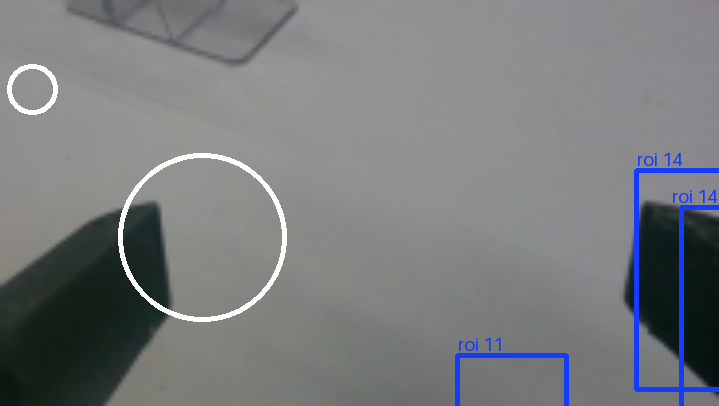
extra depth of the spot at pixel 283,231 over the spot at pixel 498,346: 1 inch
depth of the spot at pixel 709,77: 9 inches
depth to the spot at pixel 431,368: 6 inches
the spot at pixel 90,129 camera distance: 8 inches
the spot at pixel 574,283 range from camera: 6 inches
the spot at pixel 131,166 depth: 8 inches
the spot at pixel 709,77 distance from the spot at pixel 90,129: 11 inches
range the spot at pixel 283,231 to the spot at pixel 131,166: 3 inches
